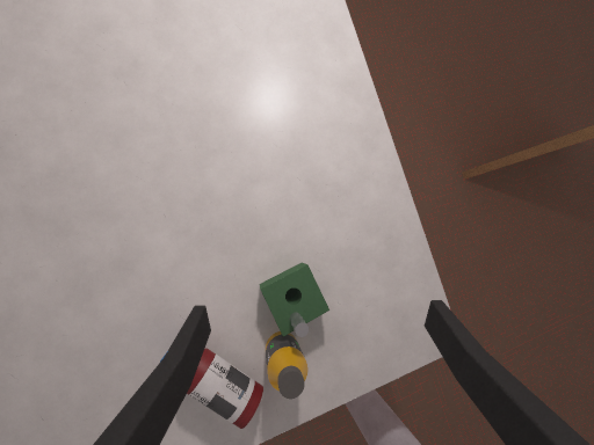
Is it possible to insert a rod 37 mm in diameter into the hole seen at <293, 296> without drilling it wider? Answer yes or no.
No
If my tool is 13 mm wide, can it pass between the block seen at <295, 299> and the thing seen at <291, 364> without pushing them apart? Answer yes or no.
No
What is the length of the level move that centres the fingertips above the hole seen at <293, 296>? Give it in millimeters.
42
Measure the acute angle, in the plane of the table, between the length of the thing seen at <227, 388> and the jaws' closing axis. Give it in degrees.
37
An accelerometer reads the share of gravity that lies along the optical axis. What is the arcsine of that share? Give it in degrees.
79
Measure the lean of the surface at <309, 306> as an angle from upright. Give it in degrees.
90
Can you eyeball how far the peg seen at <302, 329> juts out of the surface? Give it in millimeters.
49
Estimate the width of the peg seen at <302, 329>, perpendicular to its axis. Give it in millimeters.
17
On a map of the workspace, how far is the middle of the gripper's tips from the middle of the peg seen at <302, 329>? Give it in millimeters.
70
